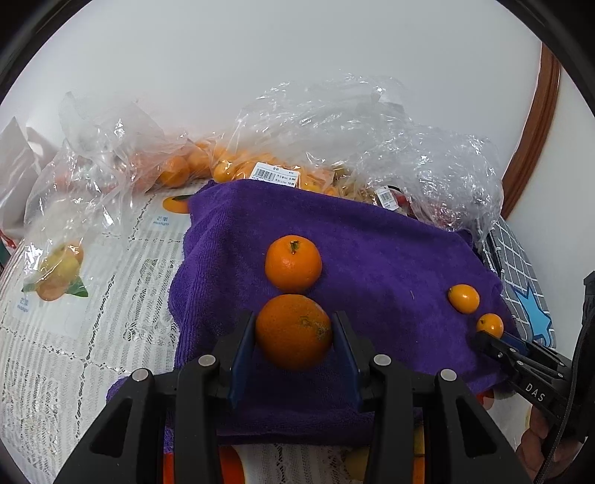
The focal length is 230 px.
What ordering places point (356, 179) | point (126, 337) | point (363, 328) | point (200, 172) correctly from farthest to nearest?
point (356, 179) > point (200, 172) > point (363, 328) > point (126, 337)

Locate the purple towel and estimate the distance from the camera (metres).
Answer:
(372, 261), 0.227 metres

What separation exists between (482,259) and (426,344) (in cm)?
24.9

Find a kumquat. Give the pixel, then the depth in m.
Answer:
(463, 298), 0.193 m

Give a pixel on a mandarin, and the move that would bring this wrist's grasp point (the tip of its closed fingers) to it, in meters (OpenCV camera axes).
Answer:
(293,263), offset (0.000, -0.031, 0.023)

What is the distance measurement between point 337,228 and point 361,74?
0.262 metres

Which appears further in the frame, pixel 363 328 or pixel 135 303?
pixel 363 328

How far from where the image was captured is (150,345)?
0.116 m

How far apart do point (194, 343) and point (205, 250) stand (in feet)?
0.217

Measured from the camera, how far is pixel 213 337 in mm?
111

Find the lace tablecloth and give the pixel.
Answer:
(74, 335)

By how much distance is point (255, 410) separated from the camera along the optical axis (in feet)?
0.271

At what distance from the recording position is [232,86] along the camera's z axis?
25.5 centimetres

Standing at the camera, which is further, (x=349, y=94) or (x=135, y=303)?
(x=349, y=94)

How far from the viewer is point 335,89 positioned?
0.262m

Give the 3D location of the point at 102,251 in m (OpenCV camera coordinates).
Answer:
(-0.170, -0.005, 0.149)

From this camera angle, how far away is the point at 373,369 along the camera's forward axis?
2.81 inches

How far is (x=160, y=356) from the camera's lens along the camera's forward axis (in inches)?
4.47

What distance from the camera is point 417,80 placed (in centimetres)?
26.3

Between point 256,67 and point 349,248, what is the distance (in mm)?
286

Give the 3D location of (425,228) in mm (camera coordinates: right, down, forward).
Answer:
(173, -39, 263)
